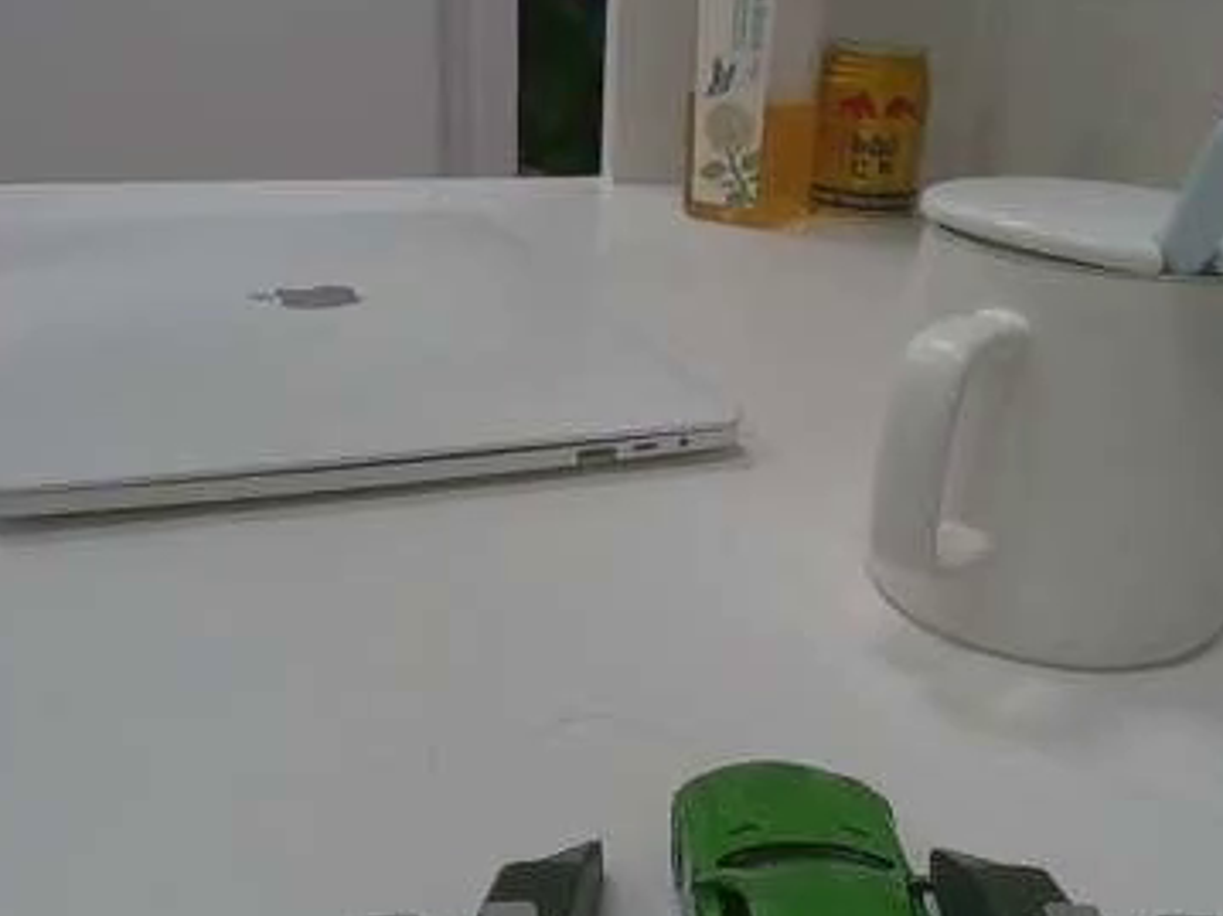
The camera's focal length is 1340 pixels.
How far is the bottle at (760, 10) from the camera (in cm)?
69.8
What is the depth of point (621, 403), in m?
0.413
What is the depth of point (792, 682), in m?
0.293
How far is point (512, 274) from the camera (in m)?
0.543
